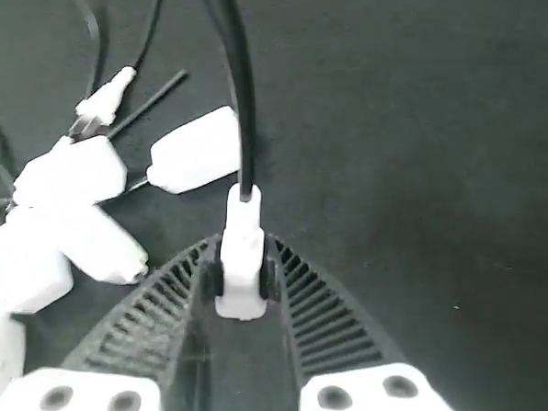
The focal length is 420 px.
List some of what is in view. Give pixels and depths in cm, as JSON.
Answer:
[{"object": "white plug", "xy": [242, 220], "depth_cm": 12.1}]

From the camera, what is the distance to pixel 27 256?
0.703 feet

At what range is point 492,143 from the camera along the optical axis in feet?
0.652

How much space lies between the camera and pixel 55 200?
0.718 ft

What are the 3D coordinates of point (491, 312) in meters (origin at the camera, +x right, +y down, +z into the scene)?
(0.089, 0.044, 0.175)

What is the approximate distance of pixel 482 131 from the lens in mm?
202

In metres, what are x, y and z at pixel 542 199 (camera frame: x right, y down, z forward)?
(0.117, -0.003, 0.185)

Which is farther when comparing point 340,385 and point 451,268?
point 451,268

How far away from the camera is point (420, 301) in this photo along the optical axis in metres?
0.183

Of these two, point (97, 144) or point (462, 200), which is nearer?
point (462, 200)

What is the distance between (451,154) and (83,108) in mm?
214

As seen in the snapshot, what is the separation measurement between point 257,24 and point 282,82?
49mm

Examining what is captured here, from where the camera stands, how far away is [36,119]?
0.277 meters

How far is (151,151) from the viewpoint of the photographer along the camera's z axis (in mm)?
246

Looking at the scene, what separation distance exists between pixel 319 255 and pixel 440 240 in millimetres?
55

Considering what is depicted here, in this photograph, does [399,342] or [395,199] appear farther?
[395,199]

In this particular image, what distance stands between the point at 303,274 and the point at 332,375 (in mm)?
40

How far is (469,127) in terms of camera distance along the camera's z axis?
204mm
